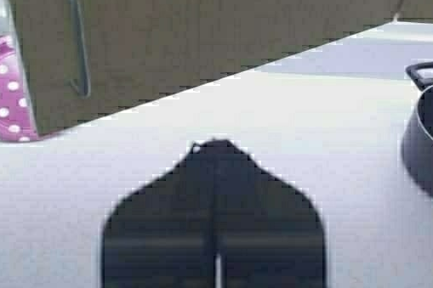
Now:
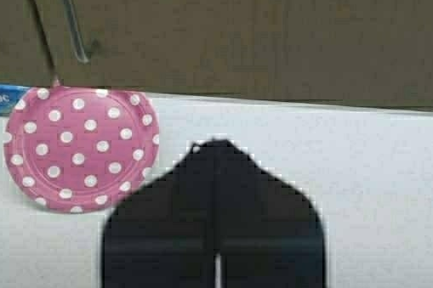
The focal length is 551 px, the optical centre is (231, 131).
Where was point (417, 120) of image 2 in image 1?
[296, 77]
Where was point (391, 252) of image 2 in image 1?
[274, 162]
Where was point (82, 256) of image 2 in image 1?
[30, 171]
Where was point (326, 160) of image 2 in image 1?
[225, 105]
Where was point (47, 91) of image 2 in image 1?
out of view
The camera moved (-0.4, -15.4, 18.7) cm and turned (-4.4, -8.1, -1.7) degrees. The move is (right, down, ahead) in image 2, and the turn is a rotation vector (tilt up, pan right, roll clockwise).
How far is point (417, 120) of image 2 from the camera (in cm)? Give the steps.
Match in image 1: (296, 77)
Lens distortion: small
With the camera's turn undone = (296, 77) rotated by (4.4, 8.1, 1.7) degrees = (380, 35)
Shift in y = 35 - 120 = -85 px
Pixels from centre = 35 - 131 = -96 px
Depth = (focal length * move down - pixels from centre * move ahead) / shift = (551 * (-15.4) - (-96) * 18.7) / (-85) = (-8485.4 - (-1795.2)) / (-85) = -6690.2 / (-85) = 78.7 cm
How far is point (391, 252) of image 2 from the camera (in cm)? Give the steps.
Match in image 1: (274, 162)
Lens distortion: small
With the camera's turn undone = (274, 162) rotated by (4.4, 8.1, 1.7) degrees = (353, 122)
Shift in y = 122 - 252 = -130 px
Pixels from centre = 122 - 131 = -9 px
Depth = (focal length * move down - pixels from centre * move ahead) / shift = (551 * (-15.4) - (-9) * 18.7) / (-130) = (-8485.4 - (-168.3)) / (-130) = -8317.1 / (-130) = 64.0 cm
